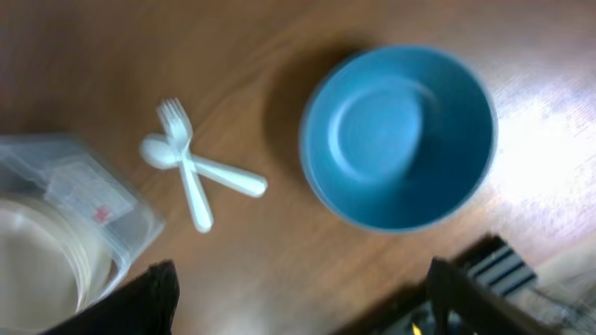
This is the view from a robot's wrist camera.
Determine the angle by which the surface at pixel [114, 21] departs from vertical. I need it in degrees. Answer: 90
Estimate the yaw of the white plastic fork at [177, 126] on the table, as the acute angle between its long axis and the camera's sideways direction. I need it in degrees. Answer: 76
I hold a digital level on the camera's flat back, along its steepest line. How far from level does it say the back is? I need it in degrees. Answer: 15
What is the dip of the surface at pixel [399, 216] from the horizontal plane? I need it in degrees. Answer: 67
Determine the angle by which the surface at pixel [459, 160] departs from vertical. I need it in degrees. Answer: 28
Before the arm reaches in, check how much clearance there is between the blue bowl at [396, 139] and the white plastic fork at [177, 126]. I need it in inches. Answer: 5.3
